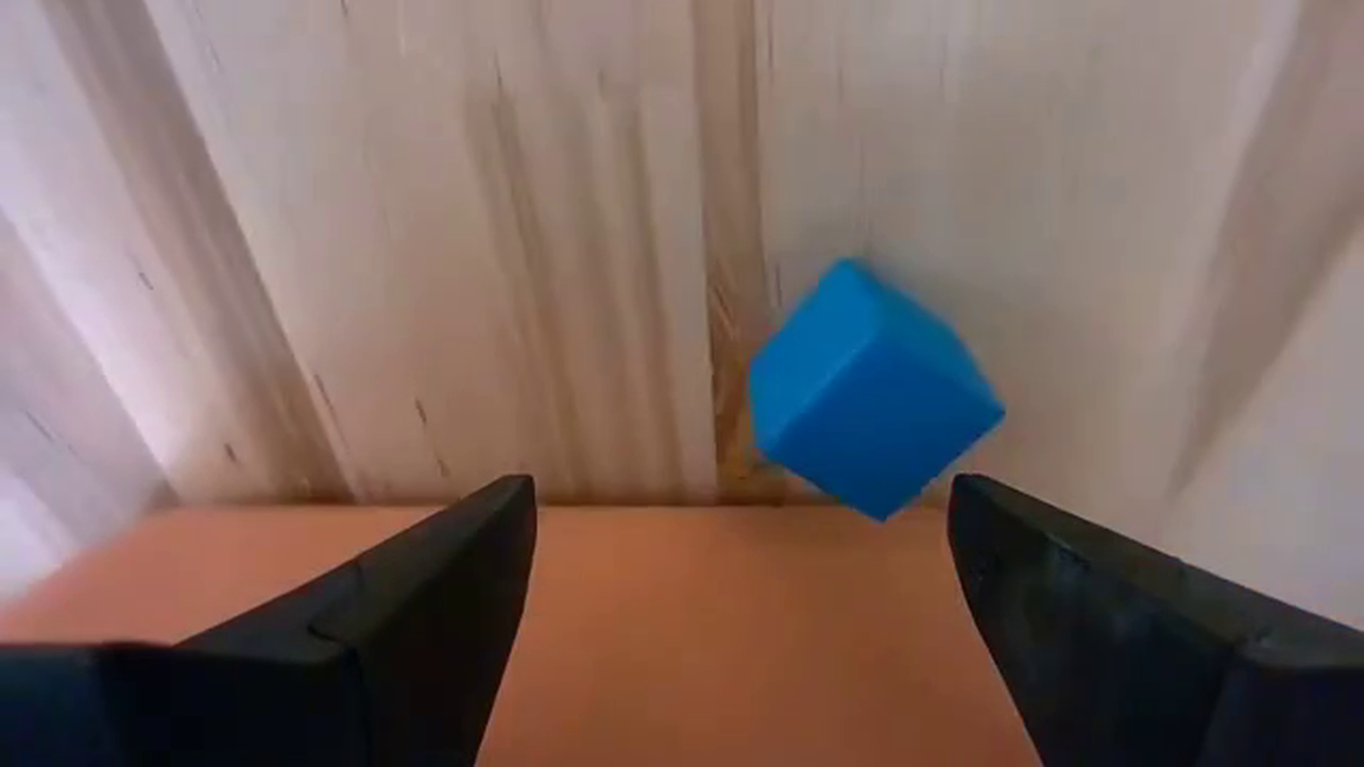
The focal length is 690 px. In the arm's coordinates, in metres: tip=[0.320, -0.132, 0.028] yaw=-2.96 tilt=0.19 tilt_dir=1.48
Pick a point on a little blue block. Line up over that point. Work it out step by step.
Little blue block: pixel (872, 393)
Spot straight below the gripper: (747, 437)
Gap right in the picture ≈ 0.019 m
Gap up in the picture ≈ 0.015 m
Picture right, in the arm's axes = (cos(yaw), sin(yaw)) = (cos(-2.96), sin(-2.96)) = (-0.984, -0.181)
Picture up, in the arm's axes = (-sin(yaw), cos(yaw)) = (0.181, -0.984)
Move = gap right · picture right + gap up · picture up = 0.019 · (-0.984, -0.181) + 0.015 · (0.181, -0.984) = (-0.016, -0.018) m
Target = tip + move = (0.320, -0.132) + (-0.016, -0.018) = (0.304, -0.150) m
Length of the move = √((-0.016)² + (-0.018)²) = 0.024 m
Lined up already (within 0.02 m)? 0.024 ≥ 0.02, so no
